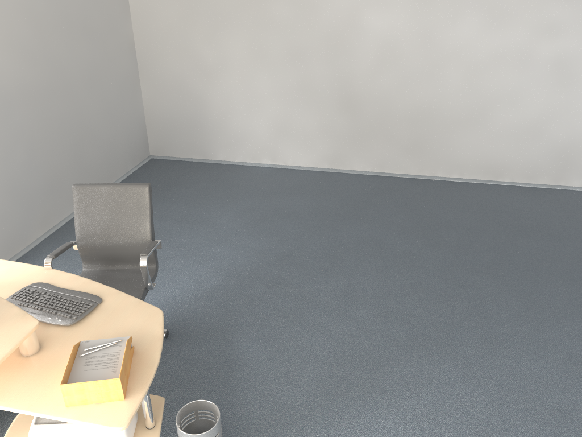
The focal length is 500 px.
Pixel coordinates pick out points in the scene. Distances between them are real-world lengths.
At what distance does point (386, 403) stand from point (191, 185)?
362cm

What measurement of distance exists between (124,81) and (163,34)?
704 millimetres

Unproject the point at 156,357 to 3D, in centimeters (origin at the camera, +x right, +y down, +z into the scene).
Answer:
(-60, 61, 223)

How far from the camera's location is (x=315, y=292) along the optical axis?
12.8 ft

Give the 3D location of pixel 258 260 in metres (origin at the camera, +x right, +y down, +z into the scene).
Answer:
(-0.28, 0.36, 4.33)

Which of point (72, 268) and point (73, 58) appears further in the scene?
point (73, 58)

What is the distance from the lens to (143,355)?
224 cm

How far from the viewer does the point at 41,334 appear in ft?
7.77

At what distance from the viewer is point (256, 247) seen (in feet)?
14.8

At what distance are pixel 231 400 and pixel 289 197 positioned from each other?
2.87 m

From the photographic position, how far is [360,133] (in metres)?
5.88

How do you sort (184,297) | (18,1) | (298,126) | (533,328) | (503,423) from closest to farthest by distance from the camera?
(503,423) → (533,328) → (184,297) → (18,1) → (298,126)

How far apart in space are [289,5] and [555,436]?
4.63 m

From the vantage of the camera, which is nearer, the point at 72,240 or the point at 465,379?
the point at 465,379

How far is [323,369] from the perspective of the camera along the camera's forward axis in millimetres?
3175

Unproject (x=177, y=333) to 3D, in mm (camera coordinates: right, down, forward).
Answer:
(-784, 796, 3485)

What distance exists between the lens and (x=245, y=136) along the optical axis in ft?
20.4

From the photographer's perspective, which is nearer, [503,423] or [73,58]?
[503,423]

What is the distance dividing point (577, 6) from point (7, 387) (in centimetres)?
554

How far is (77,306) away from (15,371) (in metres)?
0.43

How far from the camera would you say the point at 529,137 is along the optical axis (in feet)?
18.0

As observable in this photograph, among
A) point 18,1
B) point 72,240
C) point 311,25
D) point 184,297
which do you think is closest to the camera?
point 184,297

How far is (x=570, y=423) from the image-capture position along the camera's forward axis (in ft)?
9.16
